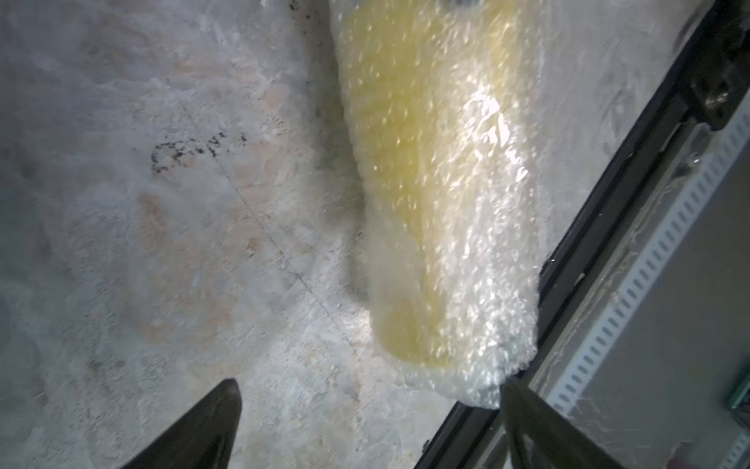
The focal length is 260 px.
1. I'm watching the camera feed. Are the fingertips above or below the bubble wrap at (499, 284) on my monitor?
Below
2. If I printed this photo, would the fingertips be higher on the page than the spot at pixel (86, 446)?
Yes
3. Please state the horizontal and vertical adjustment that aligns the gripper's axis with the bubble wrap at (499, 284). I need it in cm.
Right by 6 centimetres; up by 1 centimetre
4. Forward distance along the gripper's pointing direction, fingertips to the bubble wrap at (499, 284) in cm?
4 centimetres
